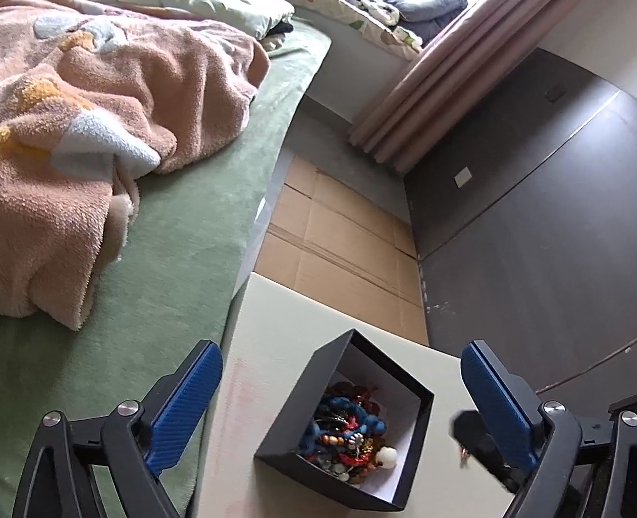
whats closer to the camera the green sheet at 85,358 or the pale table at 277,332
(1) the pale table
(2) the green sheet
2

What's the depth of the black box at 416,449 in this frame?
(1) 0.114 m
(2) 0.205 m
2

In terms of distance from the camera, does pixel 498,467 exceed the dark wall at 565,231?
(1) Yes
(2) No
2

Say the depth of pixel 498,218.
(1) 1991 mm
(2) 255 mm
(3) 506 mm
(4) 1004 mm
4

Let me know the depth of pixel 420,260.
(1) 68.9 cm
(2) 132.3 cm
2

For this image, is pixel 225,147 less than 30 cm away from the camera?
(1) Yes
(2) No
2

